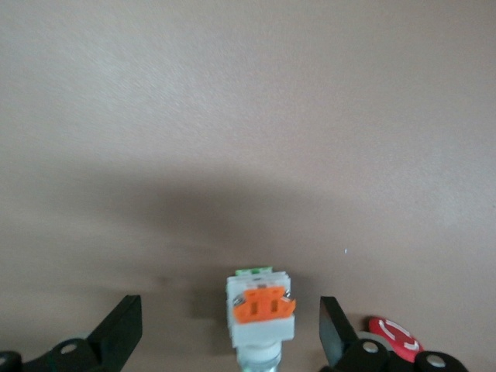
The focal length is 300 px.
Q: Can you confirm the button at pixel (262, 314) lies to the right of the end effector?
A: yes
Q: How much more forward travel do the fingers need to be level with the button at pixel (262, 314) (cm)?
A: About 0.8 cm.
